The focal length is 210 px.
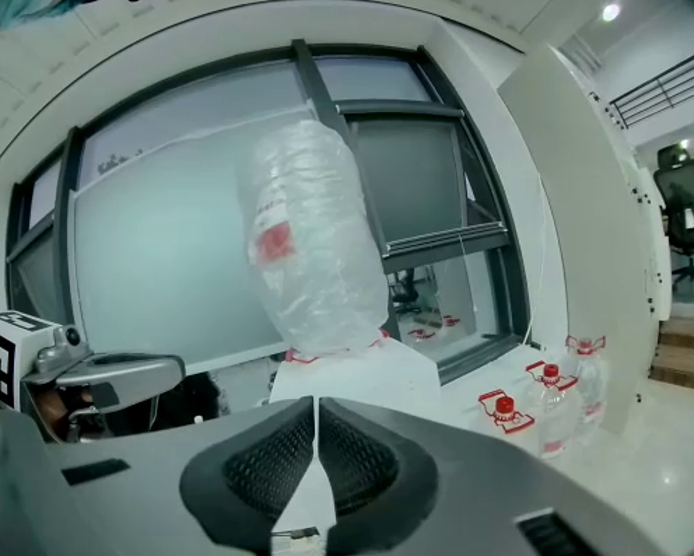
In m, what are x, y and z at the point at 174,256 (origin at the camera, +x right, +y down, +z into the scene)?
(-0.849, -0.118, 0.838)

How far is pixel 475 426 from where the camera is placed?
2.228 ft

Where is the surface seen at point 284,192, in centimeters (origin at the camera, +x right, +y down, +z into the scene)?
(-10.7, -15.3, 34.9)

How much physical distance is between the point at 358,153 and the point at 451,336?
5.122 ft

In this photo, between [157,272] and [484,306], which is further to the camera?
[484,306]

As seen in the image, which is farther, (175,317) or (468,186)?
(468,186)

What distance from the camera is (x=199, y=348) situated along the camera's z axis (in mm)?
849

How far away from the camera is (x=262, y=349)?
2.988ft

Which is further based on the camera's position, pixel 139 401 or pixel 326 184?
pixel 326 184

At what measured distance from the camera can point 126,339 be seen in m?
0.736

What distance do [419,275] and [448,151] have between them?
2.901 feet

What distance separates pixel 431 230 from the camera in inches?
48.50

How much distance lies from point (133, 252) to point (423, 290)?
6.334 feet

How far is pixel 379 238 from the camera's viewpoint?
989mm

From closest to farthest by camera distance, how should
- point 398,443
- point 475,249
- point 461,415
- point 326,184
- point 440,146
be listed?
point 398,443 < point 326,184 < point 461,415 < point 475,249 < point 440,146

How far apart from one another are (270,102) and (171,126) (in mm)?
624

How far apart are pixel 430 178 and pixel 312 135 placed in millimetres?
1117

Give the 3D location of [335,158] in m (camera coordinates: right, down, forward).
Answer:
(-0.017, -0.225, 0.373)

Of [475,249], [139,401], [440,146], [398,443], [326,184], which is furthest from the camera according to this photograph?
[440,146]

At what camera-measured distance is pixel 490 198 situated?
124.2 cm

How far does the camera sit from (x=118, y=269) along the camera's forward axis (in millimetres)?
746

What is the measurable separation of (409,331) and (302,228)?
5.012 ft

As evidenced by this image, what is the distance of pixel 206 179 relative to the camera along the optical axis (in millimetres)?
897
